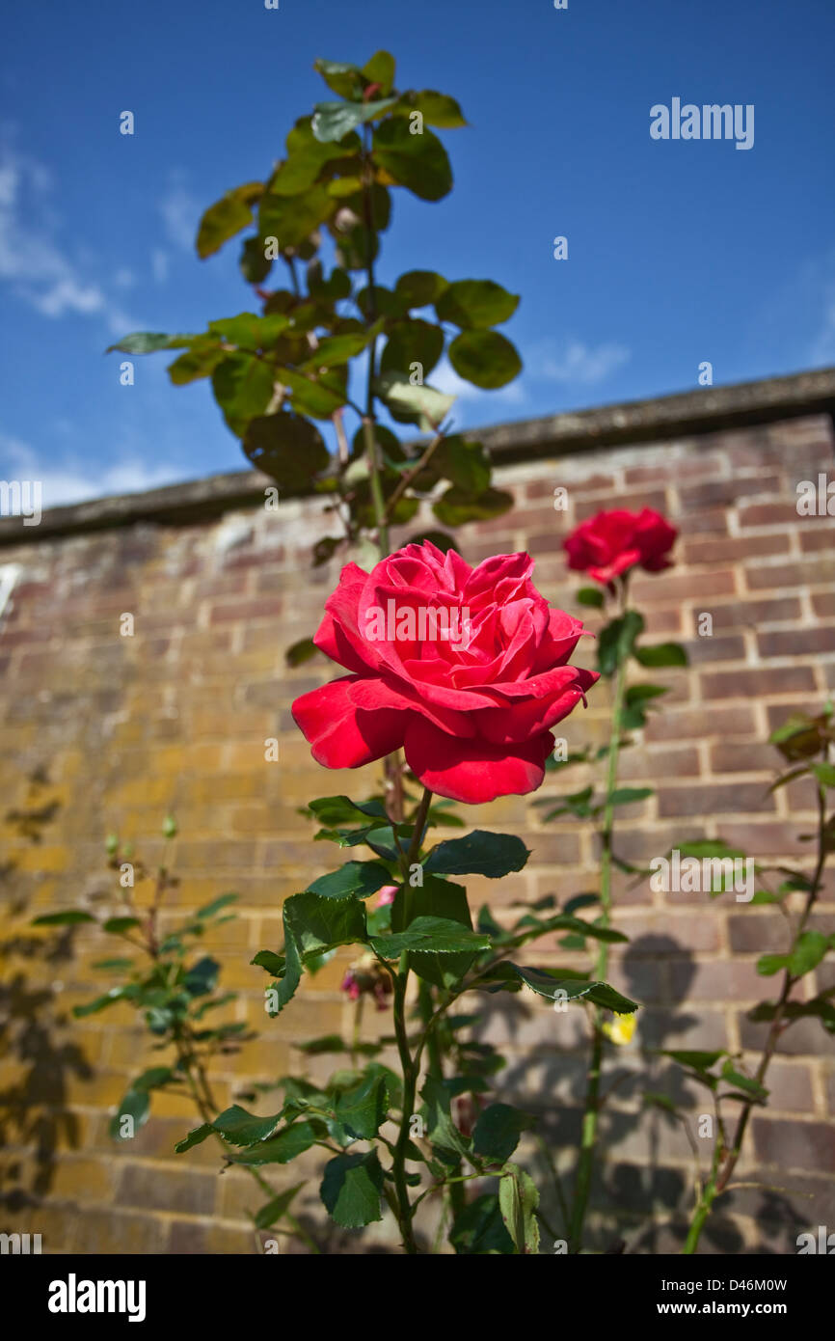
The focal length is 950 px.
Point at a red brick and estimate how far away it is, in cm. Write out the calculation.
Pixel: (756, 683)
Endpoints: (701, 687), (814, 677)
Size in the image = sqrt((814 - 701)^2 + (687 - 677)^2) = 113 px
True size ≈ 20.5 cm
Distance from the camera = focal length * true size / size in the image = 950 * 20.5 / 113 = 172.3 cm
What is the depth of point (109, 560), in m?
2.44
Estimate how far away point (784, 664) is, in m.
1.72
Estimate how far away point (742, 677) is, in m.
1.74
